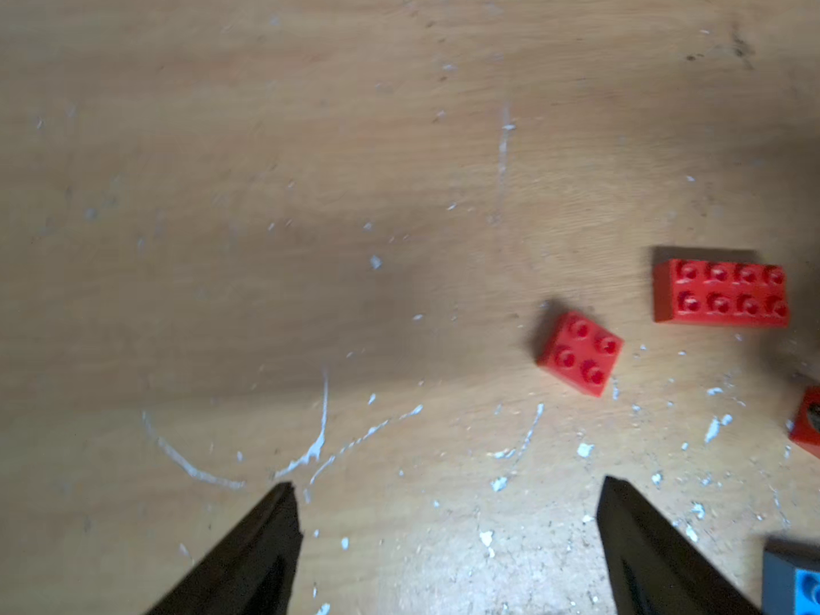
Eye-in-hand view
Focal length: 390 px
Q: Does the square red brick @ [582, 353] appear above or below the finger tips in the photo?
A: Above
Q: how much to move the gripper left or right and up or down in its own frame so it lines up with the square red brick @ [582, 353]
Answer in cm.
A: Right: 7.2 centimeters, down: 3.3 centimeters
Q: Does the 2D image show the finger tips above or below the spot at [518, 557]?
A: Above
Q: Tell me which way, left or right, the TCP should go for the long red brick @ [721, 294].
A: Right
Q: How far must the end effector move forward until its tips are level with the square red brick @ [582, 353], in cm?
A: 9.9 centimeters
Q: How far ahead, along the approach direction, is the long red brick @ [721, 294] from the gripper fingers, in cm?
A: 11.9 centimeters
